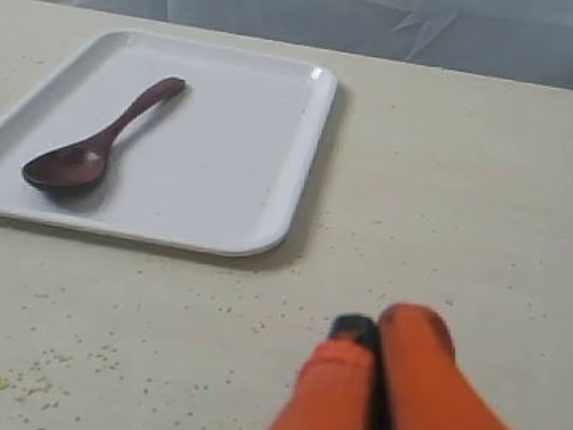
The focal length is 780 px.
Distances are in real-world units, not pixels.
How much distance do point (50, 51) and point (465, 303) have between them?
0.382 meters

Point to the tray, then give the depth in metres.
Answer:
[239,168], 0.506 metres

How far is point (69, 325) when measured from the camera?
384 millimetres

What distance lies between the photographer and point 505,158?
1.809 ft

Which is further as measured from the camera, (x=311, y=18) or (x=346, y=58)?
(x=311, y=18)

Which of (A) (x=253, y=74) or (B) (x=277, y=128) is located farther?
(A) (x=253, y=74)

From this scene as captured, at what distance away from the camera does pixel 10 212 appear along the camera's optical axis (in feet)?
1.424

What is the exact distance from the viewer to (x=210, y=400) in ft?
1.162

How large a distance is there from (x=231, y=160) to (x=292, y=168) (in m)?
0.040

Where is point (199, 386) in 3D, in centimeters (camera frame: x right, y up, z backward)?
(-3.7, -7.5, -35.9)

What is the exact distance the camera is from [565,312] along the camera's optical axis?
0.420m

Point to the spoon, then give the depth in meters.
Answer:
[97,139], 0.499 meters

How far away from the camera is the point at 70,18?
67.4cm

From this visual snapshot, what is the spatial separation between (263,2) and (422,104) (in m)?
0.256

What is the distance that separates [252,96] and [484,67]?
1.008 ft

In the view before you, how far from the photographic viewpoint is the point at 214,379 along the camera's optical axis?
363 mm

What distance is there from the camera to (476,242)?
464mm

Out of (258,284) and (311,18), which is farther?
(311,18)

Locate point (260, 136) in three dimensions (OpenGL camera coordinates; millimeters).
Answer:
(-18, 54, -540)
